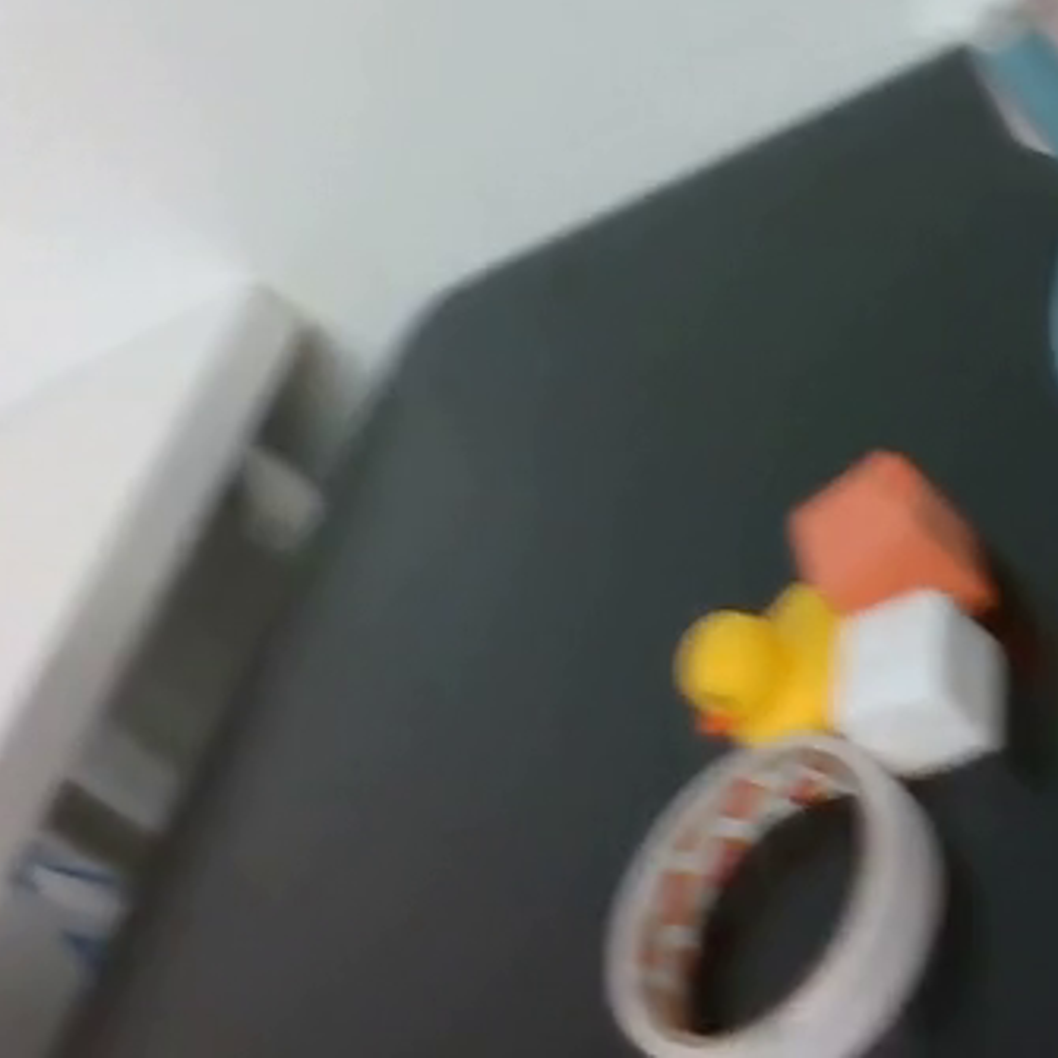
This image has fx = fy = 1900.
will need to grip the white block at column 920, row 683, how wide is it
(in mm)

About 44 millimeters.

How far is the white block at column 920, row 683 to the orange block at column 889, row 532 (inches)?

Somewhere around 2.1 inches.

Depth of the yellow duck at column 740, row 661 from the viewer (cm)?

52.5 centimeters, roughly.

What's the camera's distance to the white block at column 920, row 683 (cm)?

Roughly 46.5 centimeters.

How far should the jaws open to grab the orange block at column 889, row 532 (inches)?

2.1 inches, roughly.

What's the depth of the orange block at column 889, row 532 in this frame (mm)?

Estimated at 506 millimeters.

